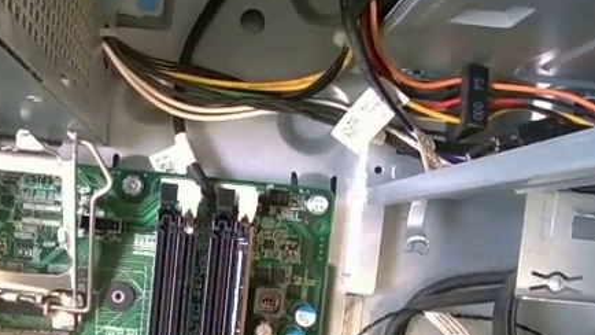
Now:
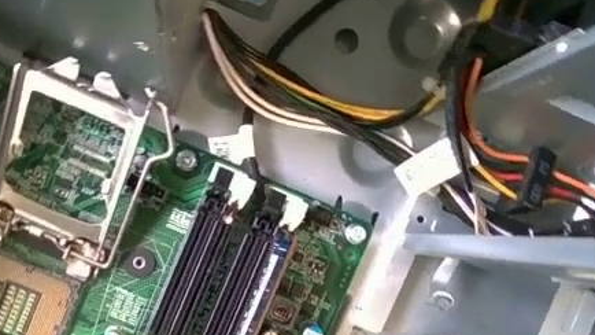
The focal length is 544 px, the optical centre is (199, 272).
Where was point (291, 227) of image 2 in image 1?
[249, 218]
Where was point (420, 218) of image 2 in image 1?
[378, 169]
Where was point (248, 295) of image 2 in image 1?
[231, 296]
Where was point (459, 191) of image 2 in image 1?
[405, 132]
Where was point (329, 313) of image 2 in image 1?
[317, 289]
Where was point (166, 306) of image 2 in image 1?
[156, 330]
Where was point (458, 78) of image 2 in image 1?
[359, 26]
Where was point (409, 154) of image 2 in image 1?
[344, 111]
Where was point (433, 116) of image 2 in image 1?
[356, 67]
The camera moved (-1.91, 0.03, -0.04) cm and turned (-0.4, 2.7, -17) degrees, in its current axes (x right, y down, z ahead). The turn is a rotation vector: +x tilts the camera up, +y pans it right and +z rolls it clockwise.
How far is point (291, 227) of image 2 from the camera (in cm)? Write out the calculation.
In image 1: (249, 218)
Lens distortion: small
Corrected for the turn = (249, 218) rotated by (0.4, -2.7, 17) degrees = (238, 228)
Parallax in x = 238 - 291 = -53 px
Pixels from centre = 238 - 199 = 39 px
Depth = (focal length * move right - pixels from centre * move ahead) / parallax = (544 * (-1.91) - 39 * (-0.04)) / (-53) = (-1039.04 - (-1.56)) / (-53) = -1037.48 / (-53) = 19.6 cm
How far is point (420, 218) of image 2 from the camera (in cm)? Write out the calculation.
In image 1: (378, 169)
Lens distortion: small
Corrected for the turn = (378, 169) rotated by (0.4, -2.7, 17) degrees = (373, 219)
Parallax in x = 373 - 420 = -47 px
Pixels from centre = 373 - 199 = 174 px
Depth = (focal length * move right - pixels from centre * move ahead) / parallax = (544 * (-1.91) - 174 * (-0.04)) / (-47) = (-1039.04 - (-6.96)) / (-47) = -1032.08 / (-47) = 22.0 cm
